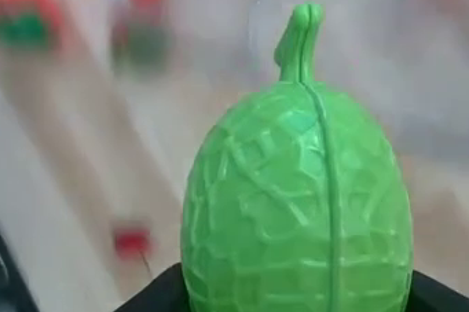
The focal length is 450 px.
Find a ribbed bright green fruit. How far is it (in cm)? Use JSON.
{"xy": [297, 232], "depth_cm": 7.6}
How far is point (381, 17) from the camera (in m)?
0.230
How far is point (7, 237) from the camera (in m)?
0.317
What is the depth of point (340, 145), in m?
0.080
